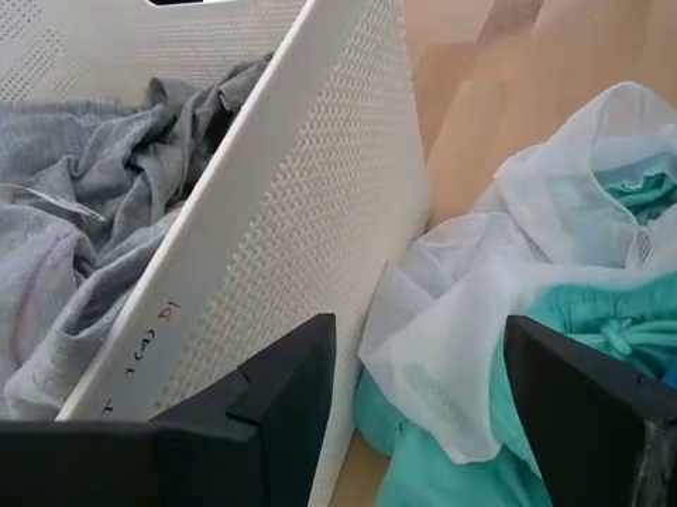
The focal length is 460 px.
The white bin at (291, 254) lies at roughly 16.7 cm from the camera.
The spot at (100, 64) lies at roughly 35.4 cm from the camera.
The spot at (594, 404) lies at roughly 6.4 cm from the camera.
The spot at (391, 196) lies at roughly 25.3 cm from the camera.
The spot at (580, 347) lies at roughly 8.1 cm from the camera.
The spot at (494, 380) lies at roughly 18.3 cm from the camera.
